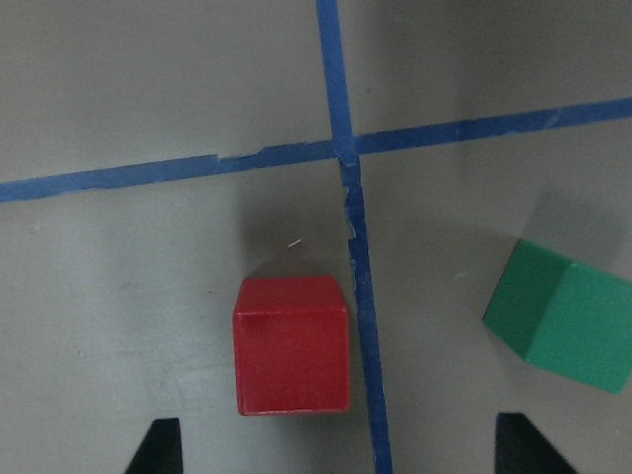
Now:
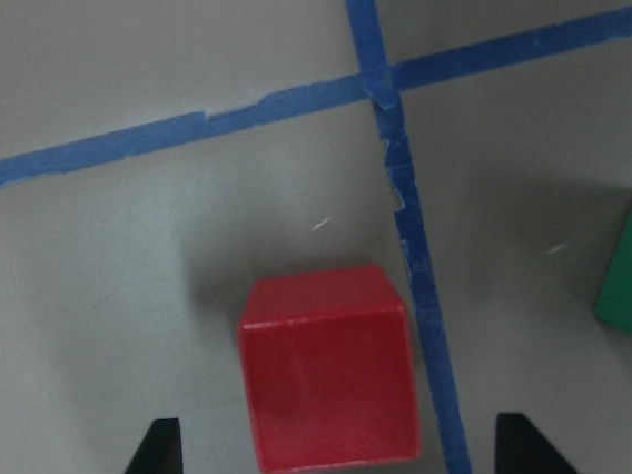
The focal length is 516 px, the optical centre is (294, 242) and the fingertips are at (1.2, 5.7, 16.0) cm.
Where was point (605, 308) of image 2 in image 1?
[491, 320]
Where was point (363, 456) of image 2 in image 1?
[310, 407]
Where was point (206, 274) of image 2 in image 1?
[207, 271]
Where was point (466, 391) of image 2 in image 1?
[388, 371]
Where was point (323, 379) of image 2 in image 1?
[287, 354]
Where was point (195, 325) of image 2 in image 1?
[195, 308]
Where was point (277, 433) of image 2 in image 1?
[253, 388]
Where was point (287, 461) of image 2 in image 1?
[258, 406]
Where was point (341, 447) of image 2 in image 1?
[295, 400]
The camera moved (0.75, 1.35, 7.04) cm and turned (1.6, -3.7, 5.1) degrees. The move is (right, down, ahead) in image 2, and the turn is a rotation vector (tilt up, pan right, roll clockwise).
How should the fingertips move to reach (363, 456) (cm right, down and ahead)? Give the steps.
Same point in image 1: (310, 407)
Lens distortion: small
With the camera's turn undone = (310, 407) rotated by (-1.6, 3.7, -5.1) degrees = (359, 420)
Parallax in y = 420 − 456 = -36 px
Pixels from centre = 420 − 242 = 178 px
Depth = (focal length × move down − pixels from centre × move ahead) ÷ parallax = (516 × 1.35 − 178 × 7.04) ÷ (-36) = (696.6 − 1253.12) ÷ (-36) = -556.52 ÷ (-36) = 15.5 cm
Right of the camera = (x − centre x) × depth ÷ focal length = (363 − 294) × 15.5 ÷ 516 = 2.1 cm
Down from the camera = (y − centre y) × depth ÷ focal length = (456 − 242) × 15.5 ÷ 516 = 6.4 cm
Offset = (right, down, depth) − fingertips = (2.1, 6.4, 15.5) − (1.2, 5.7, 16.0) = (0.9, 0.7, -0.5) cm
If I closed now, would that point be between the fingertips? yes
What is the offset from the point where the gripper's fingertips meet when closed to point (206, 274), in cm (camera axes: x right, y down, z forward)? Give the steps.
Same point in image 1: (207, 271)
Lens distortion: small
With the camera's turn undone = (207, 271) rotated by (-1.6, 3.7, -5.1) degrees = (244, 291)
Parallax in x = 244 − 206 = 38 px
Pixels from centre = 244 − 294 = -50 px
Depth = (focal length × move right − pixels from centre × move ahead) ÷ parallax = (516 × 0.75 − (-50) × 7.04) ÷ 38 = (387 − (-352)) ÷ 38 = 739 ÷ 38 = 19.4 cm
Right of the camera = (x − centre x) × depth ÷ focal length = (206 − 294) × 19.4 ÷ 516 = -3.3 cm
Down from the camera = (y − centre y) × depth ÷ focal length = (274 − 242) × 19.4 ÷ 516 = 1.2 cm
Offset = (right, down, depth) − fingertips = (-3.3, 1.2, 19.4) − (1.2, 5.7, 16.0) = (-4.5, -4.5, 3.4) cm
If I closed now, would that point be between the fingertips? no
